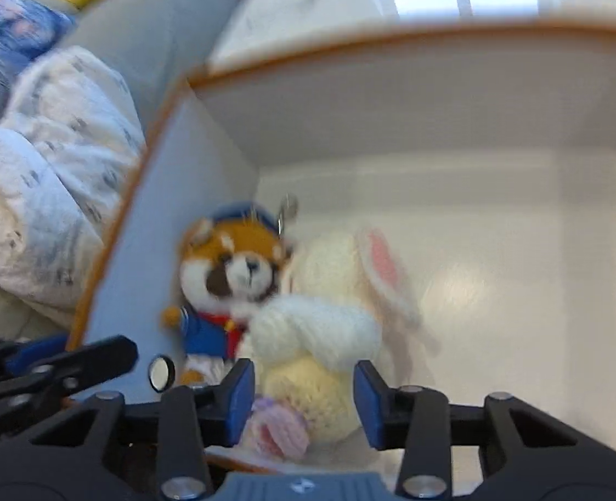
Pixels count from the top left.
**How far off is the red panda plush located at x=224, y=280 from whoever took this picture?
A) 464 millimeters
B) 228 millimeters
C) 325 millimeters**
B)

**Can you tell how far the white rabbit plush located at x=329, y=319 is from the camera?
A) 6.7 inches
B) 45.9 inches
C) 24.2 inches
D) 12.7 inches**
A)

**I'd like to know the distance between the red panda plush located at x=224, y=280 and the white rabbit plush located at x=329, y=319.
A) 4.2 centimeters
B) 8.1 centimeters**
B)

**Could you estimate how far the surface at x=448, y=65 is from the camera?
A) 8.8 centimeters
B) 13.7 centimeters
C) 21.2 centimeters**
C)

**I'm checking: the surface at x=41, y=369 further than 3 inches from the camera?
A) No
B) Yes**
B)

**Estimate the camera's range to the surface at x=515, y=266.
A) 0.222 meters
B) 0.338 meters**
A)

